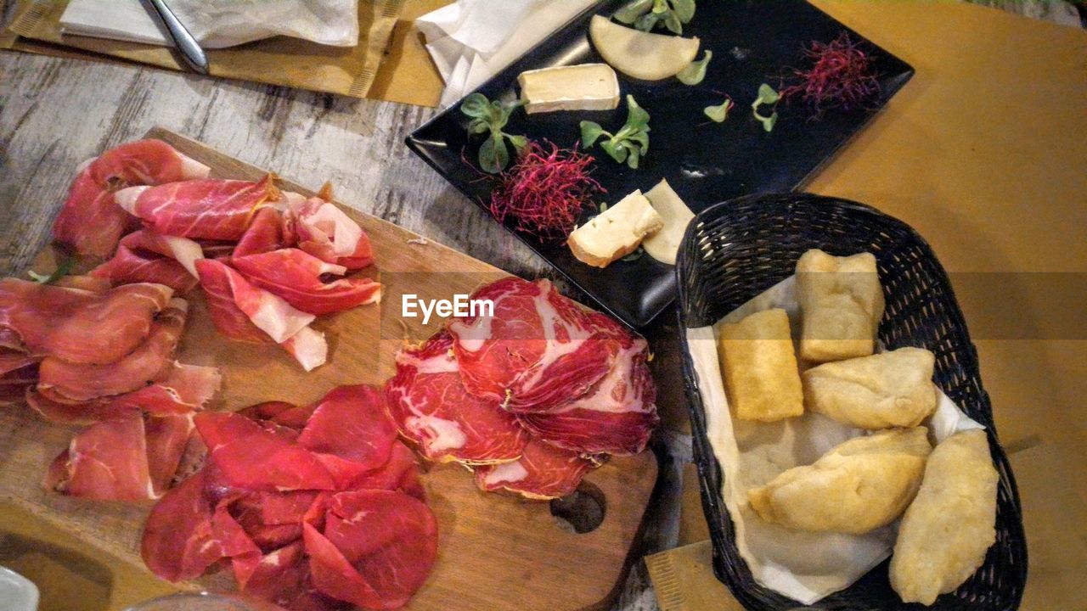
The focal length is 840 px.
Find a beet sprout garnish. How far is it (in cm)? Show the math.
Pixel: (544, 192)
Edge pixels: (495, 217), (591, 162)
Apparent span = √((591 - 495)² + (217 - 162)²) = 111 px
Real span ≈ 8.1 cm
Distance = focal length · real span / apparent span = 840 · 8.1 / 111 = 61.3 cm
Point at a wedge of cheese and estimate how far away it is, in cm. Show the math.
Pixel: (570, 88)
Edge pixels: (520, 90), (617, 86)
Apparent span = √((617 - 520)² + (90 - 86)²) = 97 px
Real span ≈ 7.4 cm
Distance = focal length · real span / apparent span = 840 · 7.4 / 97 = 64.1 cm
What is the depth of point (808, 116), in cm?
65.9
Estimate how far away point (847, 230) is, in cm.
50.2
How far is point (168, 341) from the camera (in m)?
0.56
